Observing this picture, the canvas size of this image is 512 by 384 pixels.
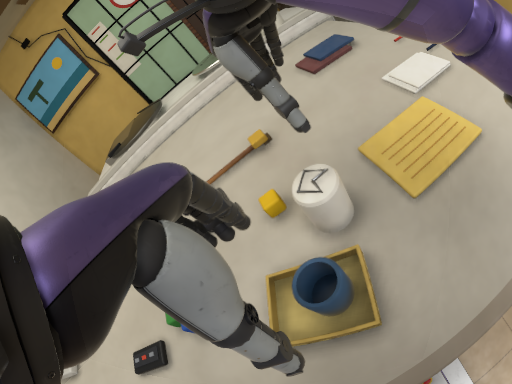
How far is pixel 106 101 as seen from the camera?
2.379 meters

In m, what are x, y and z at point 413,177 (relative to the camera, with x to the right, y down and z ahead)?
(0.349, -0.032, 0.470)

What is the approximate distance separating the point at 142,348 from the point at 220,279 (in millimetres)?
723

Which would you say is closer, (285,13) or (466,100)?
(466,100)

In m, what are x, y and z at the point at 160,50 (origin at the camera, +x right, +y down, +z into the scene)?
(-1.007, -1.492, 2.171)

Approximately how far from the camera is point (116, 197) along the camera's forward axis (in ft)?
0.374

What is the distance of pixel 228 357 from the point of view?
0.482 metres

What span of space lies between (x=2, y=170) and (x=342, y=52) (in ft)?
9.205

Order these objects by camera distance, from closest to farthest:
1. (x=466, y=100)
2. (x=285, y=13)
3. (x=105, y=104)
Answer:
(x=466, y=100) < (x=285, y=13) < (x=105, y=104)

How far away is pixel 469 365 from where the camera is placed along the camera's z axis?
2.062 ft

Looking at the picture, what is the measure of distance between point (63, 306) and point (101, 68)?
9.864 feet

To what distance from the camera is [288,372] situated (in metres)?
0.188

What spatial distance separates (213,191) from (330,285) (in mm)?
322

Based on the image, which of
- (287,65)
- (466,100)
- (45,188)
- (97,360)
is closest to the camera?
(466,100)

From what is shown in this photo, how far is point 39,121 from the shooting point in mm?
2066

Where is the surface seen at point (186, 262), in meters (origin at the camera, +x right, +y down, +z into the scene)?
(-0.036, 0.037, 0.122)

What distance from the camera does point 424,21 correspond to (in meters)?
0.149

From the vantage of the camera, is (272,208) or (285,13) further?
(285,13)

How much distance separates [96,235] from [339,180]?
1.432ft

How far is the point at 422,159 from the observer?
0.478 metres

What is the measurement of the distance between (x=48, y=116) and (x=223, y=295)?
10.623 ft

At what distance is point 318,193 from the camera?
45.3cm

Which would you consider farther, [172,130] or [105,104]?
[105,104]
